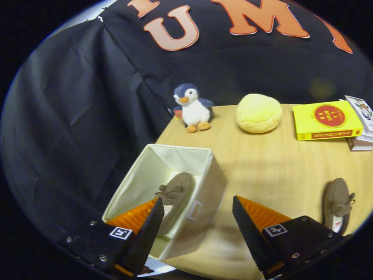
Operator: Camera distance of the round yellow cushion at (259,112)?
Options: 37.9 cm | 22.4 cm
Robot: 37.9 cm
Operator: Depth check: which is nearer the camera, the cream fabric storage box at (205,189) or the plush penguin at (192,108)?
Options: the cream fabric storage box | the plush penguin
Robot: the cream fabric storage box
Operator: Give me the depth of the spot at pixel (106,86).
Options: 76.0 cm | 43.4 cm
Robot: 76.0 cm
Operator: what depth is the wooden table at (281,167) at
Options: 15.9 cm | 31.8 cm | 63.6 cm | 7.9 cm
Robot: 31.8 cm
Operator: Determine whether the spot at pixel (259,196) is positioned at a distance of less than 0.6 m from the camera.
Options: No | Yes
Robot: Yes
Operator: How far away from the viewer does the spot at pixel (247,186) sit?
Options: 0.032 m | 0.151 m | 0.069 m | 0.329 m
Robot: 0.329 m
